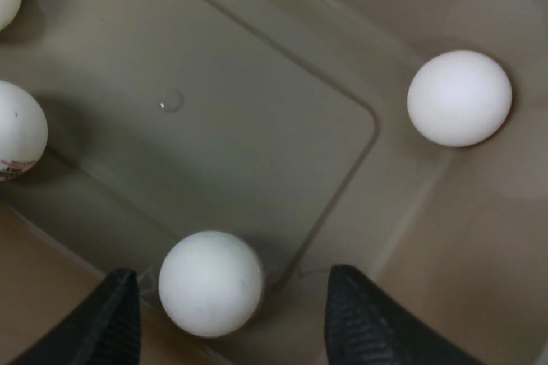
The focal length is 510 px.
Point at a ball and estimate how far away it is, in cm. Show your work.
Pixel: (459, 91)
Edges: (459, 51), (459, 146)
Apparent span = 146 - 51 = 95 px
Real span ≈ 3.9 cm
Distance from the camera = focal length · real span / apparent span = 510 · 3.9 / 95 = 20.9 cm
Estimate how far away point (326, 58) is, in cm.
23.6
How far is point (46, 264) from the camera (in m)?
0.200
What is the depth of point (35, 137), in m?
0.198
